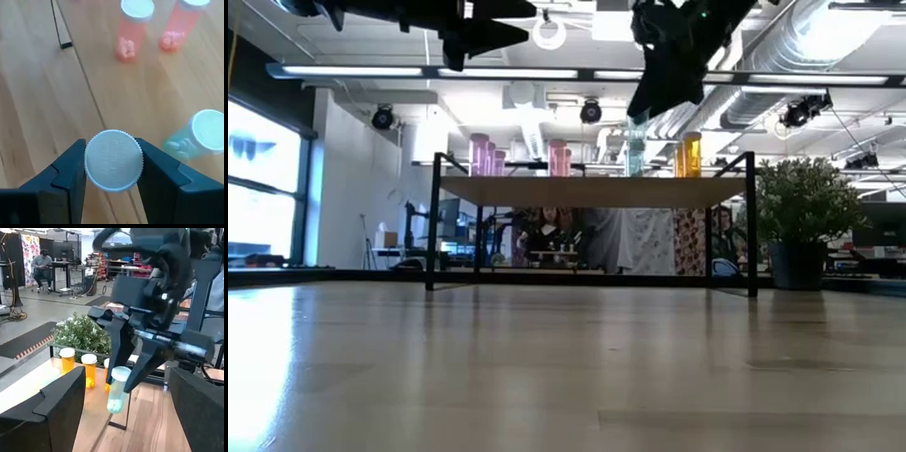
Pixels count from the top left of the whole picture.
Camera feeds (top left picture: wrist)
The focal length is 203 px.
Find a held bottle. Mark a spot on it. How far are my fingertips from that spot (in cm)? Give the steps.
Where the fingertips would meet: at (111, 147), depth ≈ 10.9 cm
Held bottle: at (113, 159), depth ≈ 8.7 cm
Forward = object depth - fingertip depth = 8.7 - 10.9 = -2.2 cm
Right of the fingertips ≈ -0.1 cm
Down from the fingertips ≈ 0.2 cm
Distance = √(forward² + right² + down²) = √((-2.2)² + (-0.1)² + 0.2²) = 2.2 cm
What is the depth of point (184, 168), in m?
0.071
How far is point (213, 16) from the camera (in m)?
0.232
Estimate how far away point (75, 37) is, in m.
0.223
